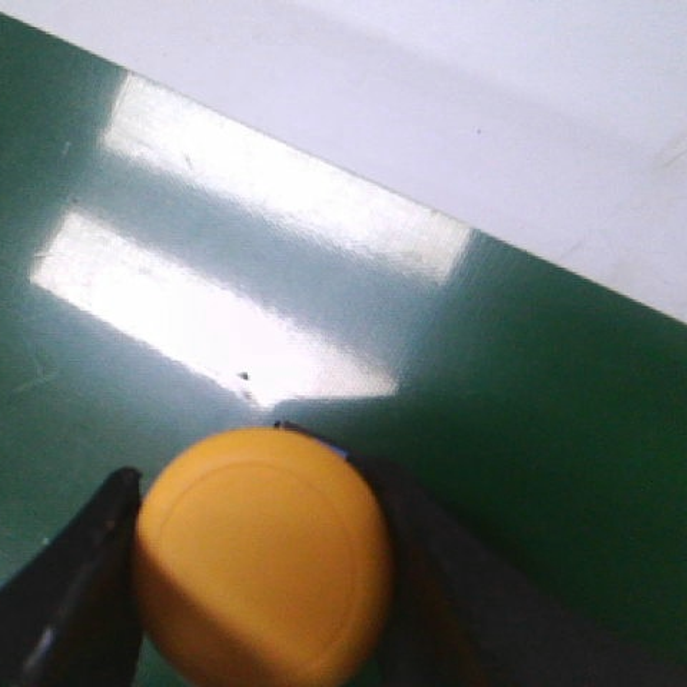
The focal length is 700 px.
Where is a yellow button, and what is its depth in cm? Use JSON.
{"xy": [262, 557], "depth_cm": 9.3}
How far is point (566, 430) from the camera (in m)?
0.17
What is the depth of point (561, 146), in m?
0.25
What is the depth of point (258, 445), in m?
0.10
